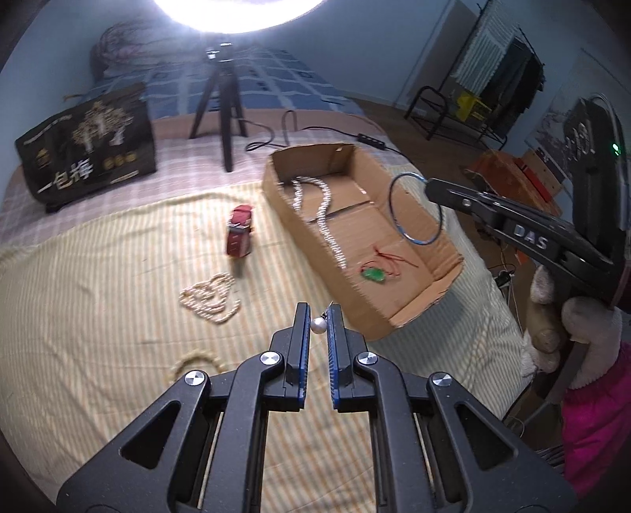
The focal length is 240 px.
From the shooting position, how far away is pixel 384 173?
35.2 centimetres

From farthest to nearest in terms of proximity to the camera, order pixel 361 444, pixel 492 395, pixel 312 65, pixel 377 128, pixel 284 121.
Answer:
1. pixel 312 65
2. pixel 377 128
3. pixel 284 121
4. pixel 492 395
5. pixel 361 444

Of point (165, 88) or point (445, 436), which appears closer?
point (445, 436)

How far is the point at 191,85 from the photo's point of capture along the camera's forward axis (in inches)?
21.51

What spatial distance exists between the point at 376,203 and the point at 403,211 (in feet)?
0.163

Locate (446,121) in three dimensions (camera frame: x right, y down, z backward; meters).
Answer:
(1.316, -1.290, -1.968)

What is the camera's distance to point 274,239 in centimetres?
29.7

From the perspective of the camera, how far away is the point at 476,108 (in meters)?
1.538

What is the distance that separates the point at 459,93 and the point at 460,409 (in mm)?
2556

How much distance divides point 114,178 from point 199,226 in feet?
0.574

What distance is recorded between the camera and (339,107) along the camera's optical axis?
66.0cm

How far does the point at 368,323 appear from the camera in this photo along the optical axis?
23.0 cm

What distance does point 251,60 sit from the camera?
80.5 centimetres

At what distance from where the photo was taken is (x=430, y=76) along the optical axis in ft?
5.396

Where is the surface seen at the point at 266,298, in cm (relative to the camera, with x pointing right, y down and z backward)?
(-5.3, 5.3, -25.2)

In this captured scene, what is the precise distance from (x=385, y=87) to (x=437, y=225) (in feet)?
6.480

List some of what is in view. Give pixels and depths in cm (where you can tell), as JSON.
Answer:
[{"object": "thin blue bangle", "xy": [415, 208]}, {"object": "small pearl earring", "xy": [318, 324], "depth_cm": 11.6}, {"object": "long pearl necklace", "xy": [327, 195]}, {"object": "red-strapped watch", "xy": [239, 233], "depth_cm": 23.5}, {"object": "red cord", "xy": [388, 255]}, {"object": "heaped cream bead necklace", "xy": [211, 294]}]

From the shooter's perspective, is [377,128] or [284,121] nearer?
[284,121]
